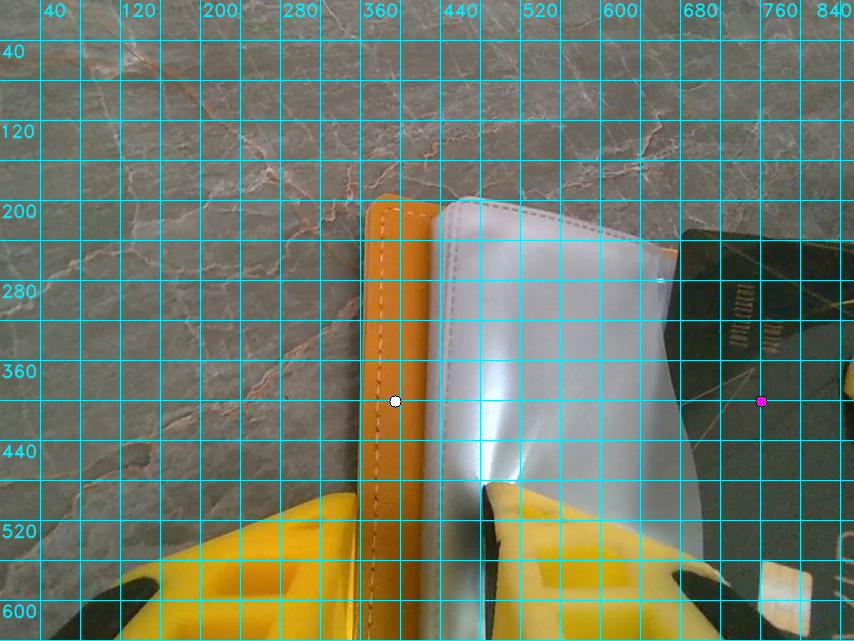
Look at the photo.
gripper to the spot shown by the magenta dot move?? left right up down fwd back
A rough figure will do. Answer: 7 centimetres right, 1 centimetre up, 2 centimetres forward
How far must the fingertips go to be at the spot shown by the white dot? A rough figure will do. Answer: approximately 2 centimetres
